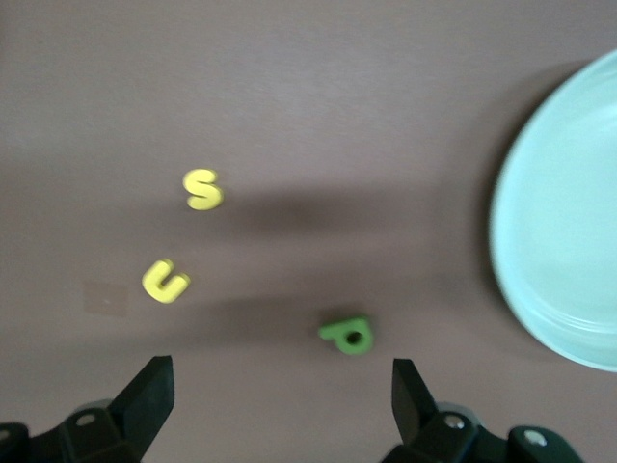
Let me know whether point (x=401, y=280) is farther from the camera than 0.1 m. yes
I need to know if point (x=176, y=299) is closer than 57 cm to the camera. yes
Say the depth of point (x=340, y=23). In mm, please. 217 mm
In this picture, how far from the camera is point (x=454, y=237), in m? 0.242 m
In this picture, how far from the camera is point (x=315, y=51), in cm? 22.0 cm
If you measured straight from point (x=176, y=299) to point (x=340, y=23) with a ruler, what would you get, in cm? 20.3 cm
